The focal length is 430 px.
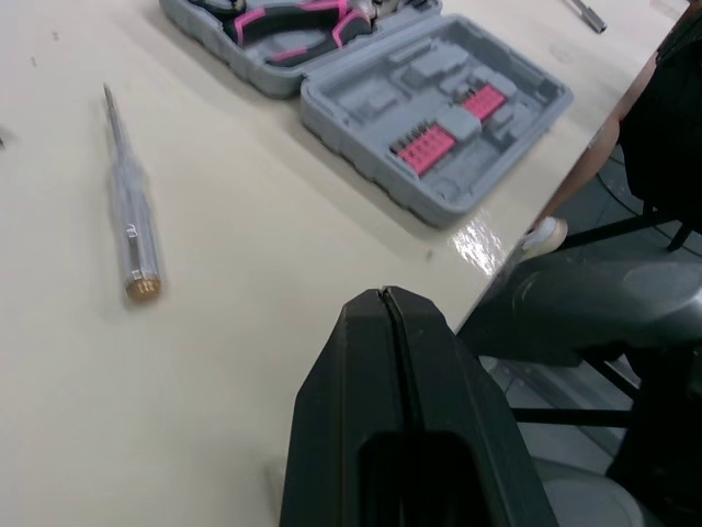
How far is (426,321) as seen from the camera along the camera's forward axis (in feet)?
0.24

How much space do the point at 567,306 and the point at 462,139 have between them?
24.2 centimetres

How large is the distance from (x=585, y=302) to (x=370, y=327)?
0.40 metres

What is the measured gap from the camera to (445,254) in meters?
0.23

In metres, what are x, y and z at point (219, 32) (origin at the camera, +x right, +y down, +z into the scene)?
(-0.076, -0.134, 0.248)

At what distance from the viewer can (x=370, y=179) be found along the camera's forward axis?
0.23 metres

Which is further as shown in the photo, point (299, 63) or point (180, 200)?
point (299, 63)

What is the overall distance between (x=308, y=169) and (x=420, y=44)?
154 mm

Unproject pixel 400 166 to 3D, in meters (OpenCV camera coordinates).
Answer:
(0.026, -0.050, 0.221)

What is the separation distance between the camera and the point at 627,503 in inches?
9.97

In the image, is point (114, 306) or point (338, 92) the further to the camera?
point (338, 92)

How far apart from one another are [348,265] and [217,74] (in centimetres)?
14.7

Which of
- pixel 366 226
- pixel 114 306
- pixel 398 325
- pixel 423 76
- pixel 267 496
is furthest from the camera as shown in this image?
pixel 423 76

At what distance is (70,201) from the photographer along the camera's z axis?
189 millimetres

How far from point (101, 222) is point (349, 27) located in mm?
207

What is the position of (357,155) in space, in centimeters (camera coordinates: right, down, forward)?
(0.3, -5.8, 23.1)

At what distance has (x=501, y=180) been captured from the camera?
0.892 ft

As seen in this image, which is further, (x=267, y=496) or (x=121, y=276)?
(x=121, y=276)

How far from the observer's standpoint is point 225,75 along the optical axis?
10.10 inches

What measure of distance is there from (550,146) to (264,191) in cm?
21.4

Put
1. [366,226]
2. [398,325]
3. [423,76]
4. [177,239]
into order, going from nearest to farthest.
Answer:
[398,325] < [177,239] < [366,226] < [423,76]

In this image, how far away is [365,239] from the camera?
0.711ft

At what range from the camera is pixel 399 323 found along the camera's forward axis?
0.07 m
